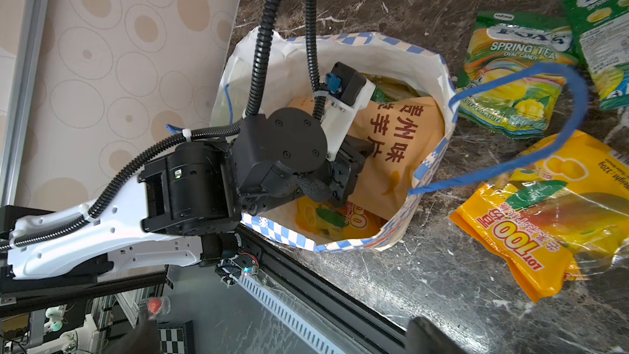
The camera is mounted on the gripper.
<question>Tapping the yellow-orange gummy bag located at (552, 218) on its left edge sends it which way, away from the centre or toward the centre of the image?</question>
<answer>away from the centre</answer>
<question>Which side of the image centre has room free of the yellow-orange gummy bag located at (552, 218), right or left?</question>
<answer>left</answer>
